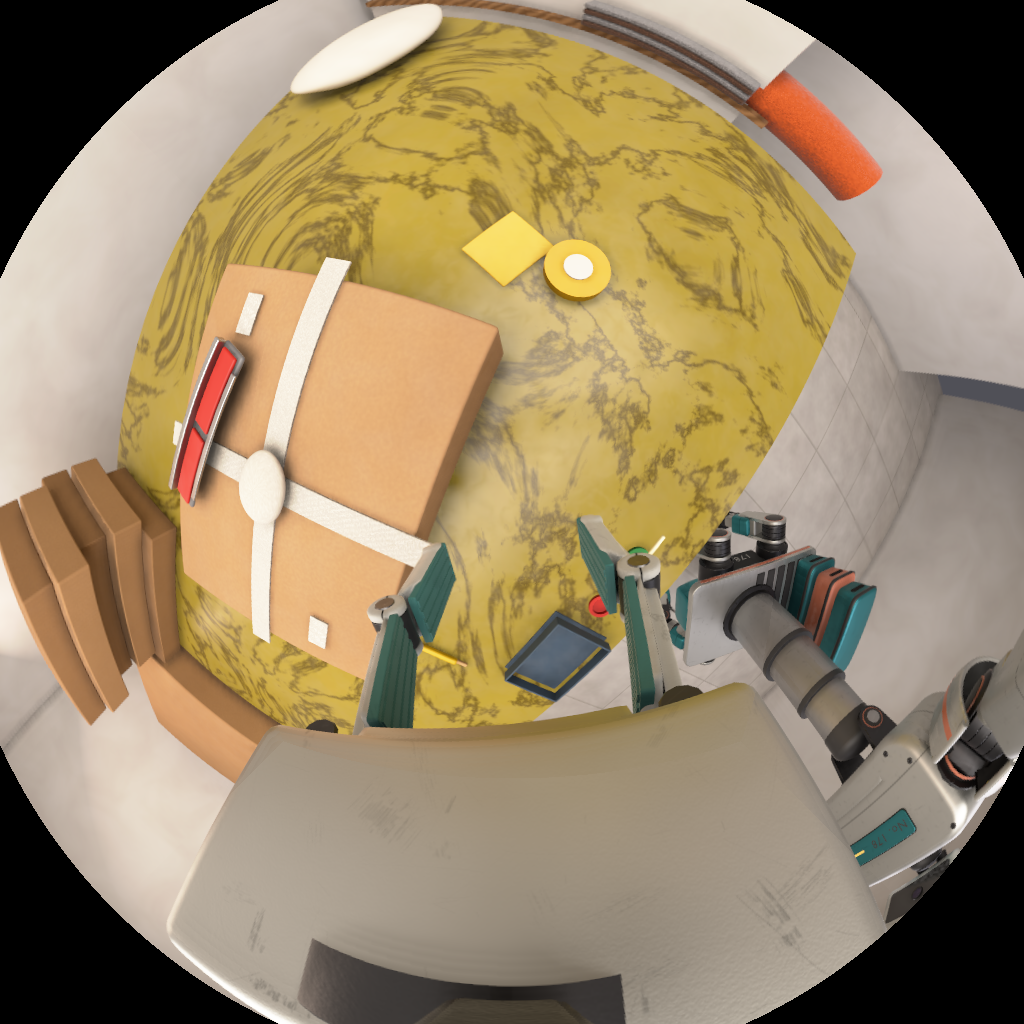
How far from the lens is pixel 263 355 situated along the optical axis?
278 millimetres

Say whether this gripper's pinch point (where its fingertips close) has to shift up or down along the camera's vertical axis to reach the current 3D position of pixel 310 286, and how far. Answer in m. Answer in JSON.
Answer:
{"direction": "up", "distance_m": 0.264}

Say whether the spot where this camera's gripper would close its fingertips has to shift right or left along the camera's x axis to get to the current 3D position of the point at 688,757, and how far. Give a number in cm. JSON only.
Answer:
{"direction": "right", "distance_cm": 2.3}

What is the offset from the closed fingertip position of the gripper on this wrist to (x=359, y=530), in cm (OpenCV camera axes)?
(-16.4, -0.7, 16.6)

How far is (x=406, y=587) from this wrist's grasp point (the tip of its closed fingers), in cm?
5.6

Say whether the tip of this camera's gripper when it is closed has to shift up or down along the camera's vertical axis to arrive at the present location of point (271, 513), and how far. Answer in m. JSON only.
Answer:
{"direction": "up", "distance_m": 0.025}

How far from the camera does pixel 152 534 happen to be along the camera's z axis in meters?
0.446

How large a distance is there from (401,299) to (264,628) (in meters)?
0.473

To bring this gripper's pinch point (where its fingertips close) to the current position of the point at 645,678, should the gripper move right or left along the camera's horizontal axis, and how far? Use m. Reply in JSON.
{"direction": "right", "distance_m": 0.031}

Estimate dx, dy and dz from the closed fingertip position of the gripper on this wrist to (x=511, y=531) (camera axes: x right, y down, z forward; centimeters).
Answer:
(-0.2, 0.3, 34.1)

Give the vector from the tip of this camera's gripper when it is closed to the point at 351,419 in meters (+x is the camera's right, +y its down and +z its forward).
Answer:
(-0.161, -0.119, 0.134)

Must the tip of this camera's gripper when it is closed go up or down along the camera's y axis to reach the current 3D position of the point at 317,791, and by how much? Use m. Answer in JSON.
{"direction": "down", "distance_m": 0.019}

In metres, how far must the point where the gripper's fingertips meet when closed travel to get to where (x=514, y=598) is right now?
0.396

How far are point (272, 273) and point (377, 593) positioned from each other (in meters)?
0.399

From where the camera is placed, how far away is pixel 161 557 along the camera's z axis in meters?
0.484

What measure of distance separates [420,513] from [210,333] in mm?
371

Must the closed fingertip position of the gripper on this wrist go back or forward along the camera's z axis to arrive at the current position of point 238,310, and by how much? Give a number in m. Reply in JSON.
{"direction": "forward", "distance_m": 0.087}

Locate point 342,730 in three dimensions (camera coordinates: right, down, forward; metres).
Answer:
(-0.454, 0.585, 0.697)

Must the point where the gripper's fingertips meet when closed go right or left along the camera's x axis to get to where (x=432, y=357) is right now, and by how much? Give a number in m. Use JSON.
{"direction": "left", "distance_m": 0.075}

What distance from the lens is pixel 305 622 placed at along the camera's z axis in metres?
0.385
